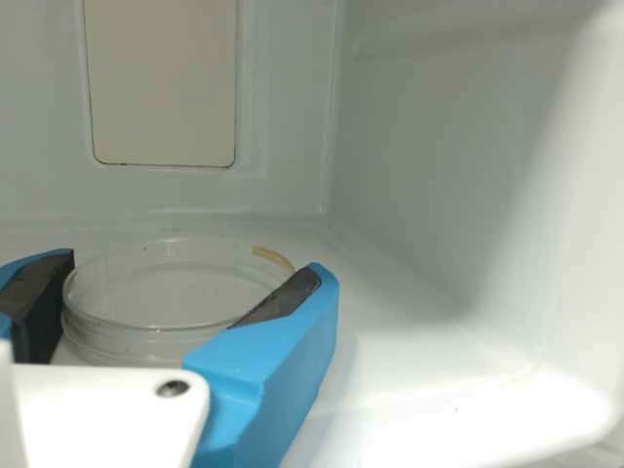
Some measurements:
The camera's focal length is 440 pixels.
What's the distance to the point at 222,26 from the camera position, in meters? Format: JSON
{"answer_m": 0.307}
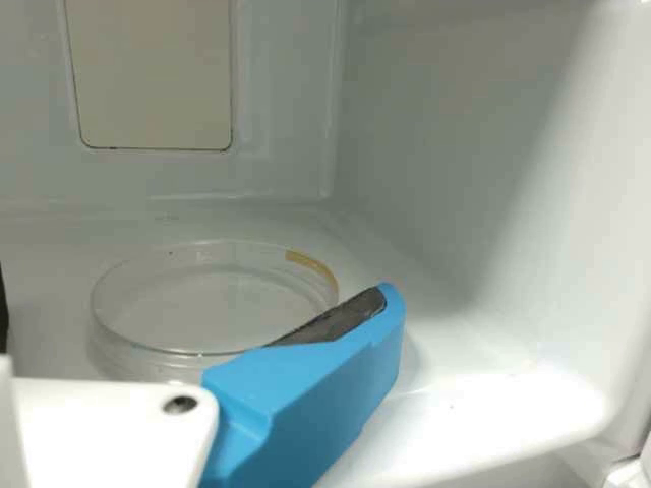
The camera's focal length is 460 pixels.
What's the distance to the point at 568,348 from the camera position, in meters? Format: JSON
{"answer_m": 0.167}
